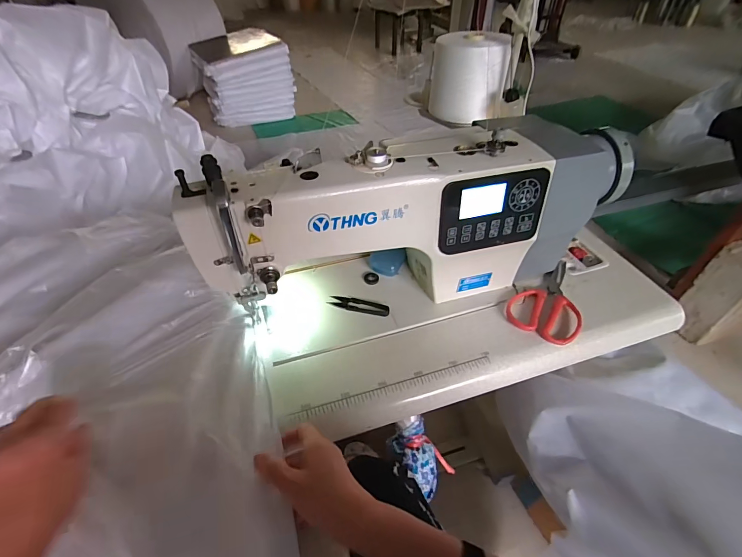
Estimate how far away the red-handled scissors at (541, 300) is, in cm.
60.1
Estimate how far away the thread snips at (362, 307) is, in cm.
59.4
